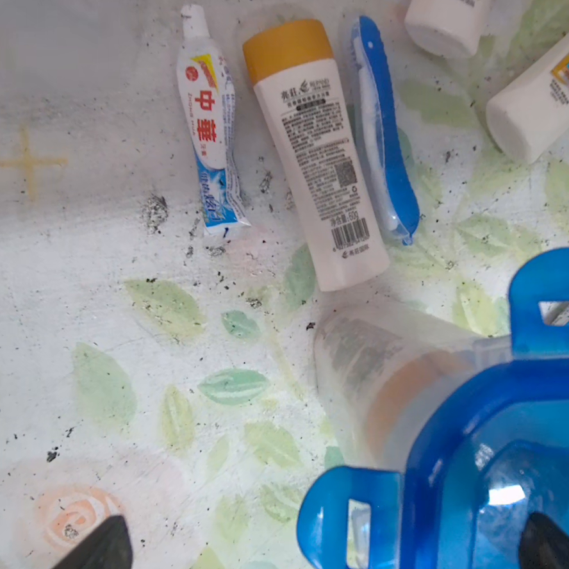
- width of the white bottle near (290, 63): 3.6cm
